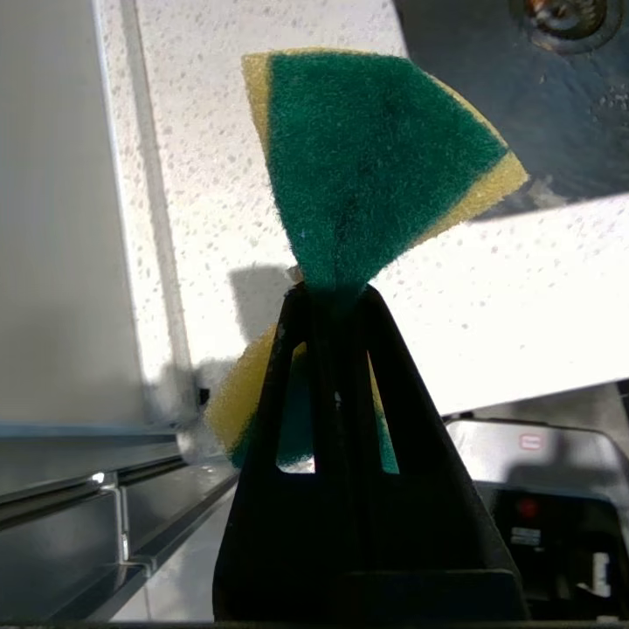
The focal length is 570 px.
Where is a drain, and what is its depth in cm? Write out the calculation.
Location: (570, 27)
Opposite edges: (523, 27), (618, 27)
Apparent size = 618 − 523 = 95 px
True size ≈ 10.0 cm
Depth = focal length × true size ÷ apparent size = 570 × 10.0 ÷ 95 = 60.0 cm
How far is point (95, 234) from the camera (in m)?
0.234
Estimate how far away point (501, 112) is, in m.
0.584
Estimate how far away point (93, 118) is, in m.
0.263
